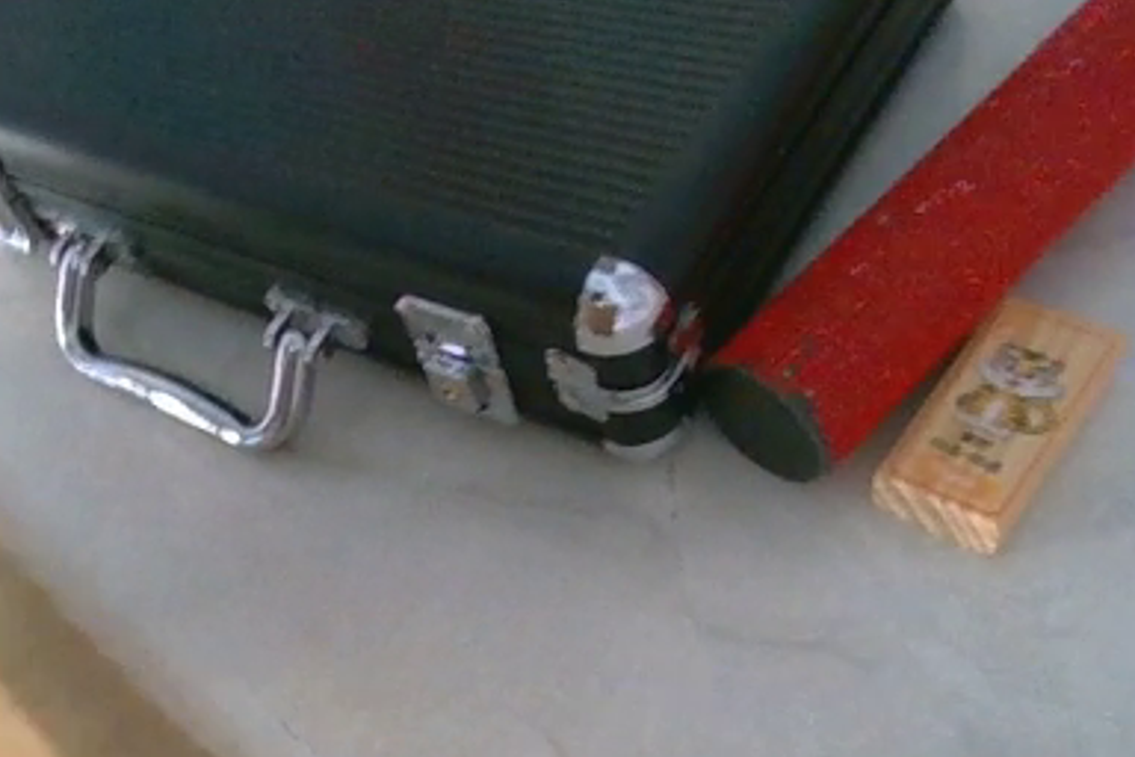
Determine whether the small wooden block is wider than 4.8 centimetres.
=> no
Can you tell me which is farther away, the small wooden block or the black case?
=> the black case
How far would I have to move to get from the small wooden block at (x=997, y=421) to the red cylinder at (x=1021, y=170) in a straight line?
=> approximately 6.2 centimetres
